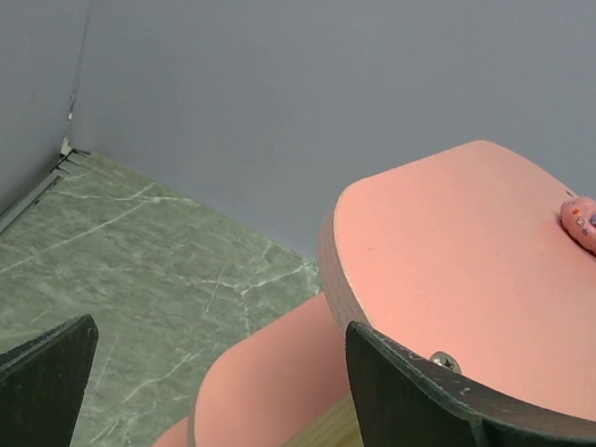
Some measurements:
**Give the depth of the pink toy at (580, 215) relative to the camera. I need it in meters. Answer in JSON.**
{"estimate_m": 0.323}

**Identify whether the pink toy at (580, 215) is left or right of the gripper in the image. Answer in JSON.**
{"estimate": "right"}

